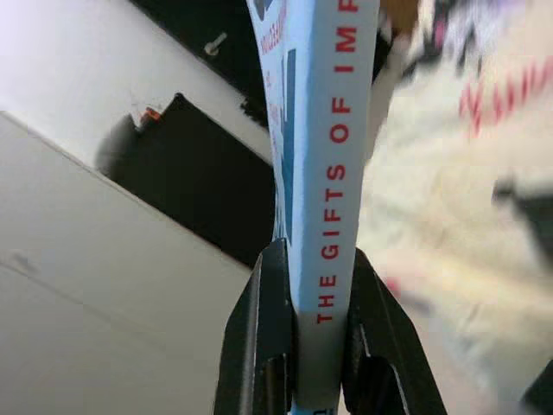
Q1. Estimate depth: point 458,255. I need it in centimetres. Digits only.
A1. 25.8

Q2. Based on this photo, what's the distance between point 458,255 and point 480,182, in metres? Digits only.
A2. 0.058

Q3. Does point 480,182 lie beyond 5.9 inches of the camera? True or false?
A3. true

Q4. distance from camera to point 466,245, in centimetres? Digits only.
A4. 25.5

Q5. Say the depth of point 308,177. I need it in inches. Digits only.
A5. 2.4

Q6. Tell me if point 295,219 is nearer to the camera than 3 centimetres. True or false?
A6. false

